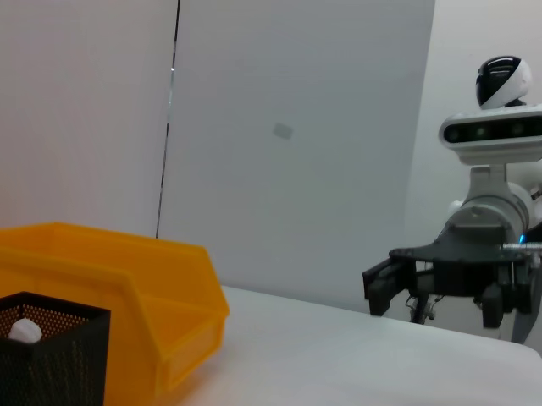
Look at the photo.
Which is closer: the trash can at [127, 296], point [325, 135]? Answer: trash can at [127, 296]
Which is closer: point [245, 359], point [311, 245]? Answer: point [245, 359]
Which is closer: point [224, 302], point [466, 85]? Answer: point [224, 302]
